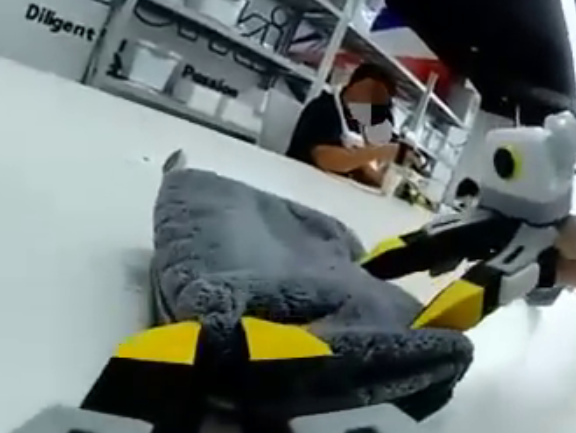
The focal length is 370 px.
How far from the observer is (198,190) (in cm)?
22.2

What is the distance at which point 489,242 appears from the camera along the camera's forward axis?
0.286 metres

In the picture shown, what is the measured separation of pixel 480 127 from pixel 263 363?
6.315m

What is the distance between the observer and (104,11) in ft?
6.528

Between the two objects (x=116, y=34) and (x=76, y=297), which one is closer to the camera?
(x=76, y=297)

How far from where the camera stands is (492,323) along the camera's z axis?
17.69 inches

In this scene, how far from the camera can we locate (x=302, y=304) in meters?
0.170

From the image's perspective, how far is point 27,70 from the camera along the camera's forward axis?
2.214 ft

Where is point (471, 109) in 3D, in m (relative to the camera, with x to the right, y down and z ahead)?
(2.902, -1.499, 5.041)

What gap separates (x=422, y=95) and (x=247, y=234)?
14.302 ft

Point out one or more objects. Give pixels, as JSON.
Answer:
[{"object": "seated person", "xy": [347, 127]}]

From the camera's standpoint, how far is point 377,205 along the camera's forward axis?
1.113 meters

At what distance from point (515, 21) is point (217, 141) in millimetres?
4146

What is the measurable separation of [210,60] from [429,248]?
272.3 centimetres

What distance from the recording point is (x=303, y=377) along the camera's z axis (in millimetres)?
86

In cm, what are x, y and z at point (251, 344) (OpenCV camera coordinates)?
(-1.0, 3.7, 10.2)

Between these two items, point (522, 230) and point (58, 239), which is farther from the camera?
point (522, 230)
